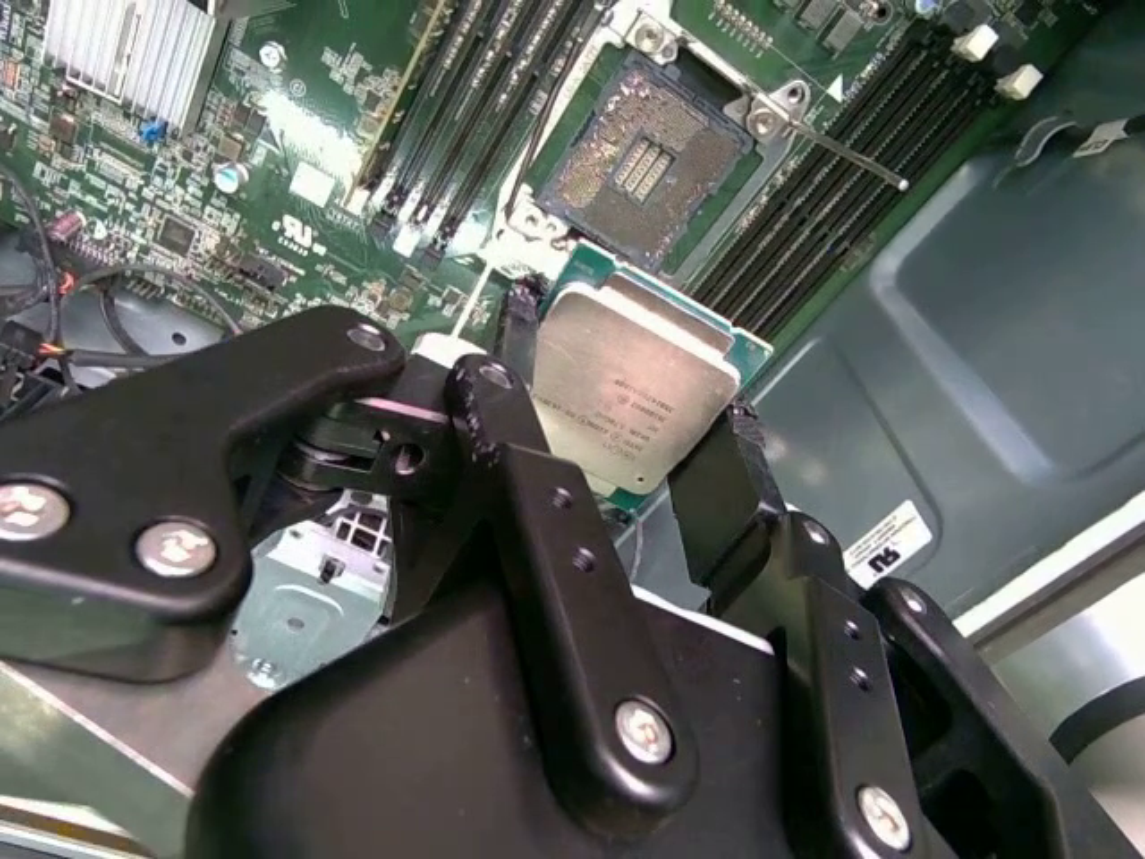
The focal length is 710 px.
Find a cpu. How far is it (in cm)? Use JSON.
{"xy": [644, 367], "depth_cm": 14.2}
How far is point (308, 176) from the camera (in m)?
0.25
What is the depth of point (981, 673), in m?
0.10
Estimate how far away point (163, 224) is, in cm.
25.8
